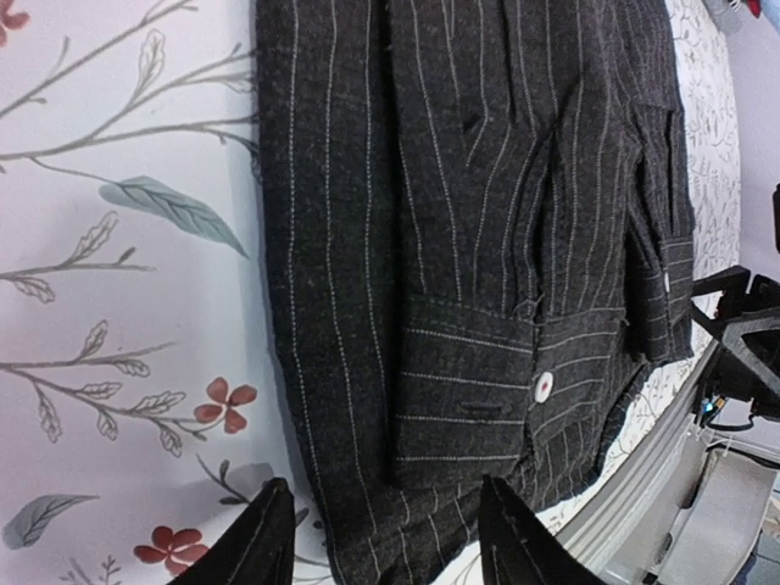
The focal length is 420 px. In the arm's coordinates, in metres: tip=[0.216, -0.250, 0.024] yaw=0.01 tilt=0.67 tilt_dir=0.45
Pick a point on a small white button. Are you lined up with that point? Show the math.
Small white button: pixel (542, 390)
Where the gripper would land if lowered straight down: (355, 469)
Gap right in the picture: about 0.073 m
Gap up in the picture: about 0.006 m
Picture right, in the arm's axes = (cos(yaw), sin(yaw)) = (cos(0.01), sin(0.01)) = (1.000, 0.010)
Picture up, in the arm's axes = (-sin(yaw), cos(yaw)) = (-0.010, 1.000)
Move = gap right * picture right + gap up * picture up = 0.073 * (1.000, 0.010) + 0.006 * (-0.010, 1.000) = (0.073, 0.007) m
Goal = tip + move = (0.216, -0.250) + (0.073, 0.007) = (0.289, -0.243) m
Distance to move = sqrt(0.073^2 + 0.007^2) = 0.073 m
Lined up (within 0.02 m)? 0.073 >= 0.02, so no
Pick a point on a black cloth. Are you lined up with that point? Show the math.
Black cloth: pixel (478, 206)
Where the gripper would land if lowered straight down: (355, 469)
Gap right in the picture: about 0.039 m
Gap up in the picture: about 0.070 m
Picture right, in the arm's axes = (cos(yaw), sin(yaw)) = (cos(0.01), sin(0.01)) = (1.000, 0.010)
Picture up, in the arm's axes = (-sin(yaw), cos(yaw)) = (-0.010, 1.000)
Move = gap right * picture right + gap up * picture up = 0.039 * (1.000, 0.010) + 0.070 * (-0.010, 1.000) = (0.038, 0.070) m
Goal = tip + move = (0.216, -0.250) + (0.038, 0.070) = (0.254, -0.180) m
Distance to move = sqrt(0.038^2 + 0.070^2) = 0.080 m
Lined up (within 0.02 m)? 0.080 >= 0.02, so no
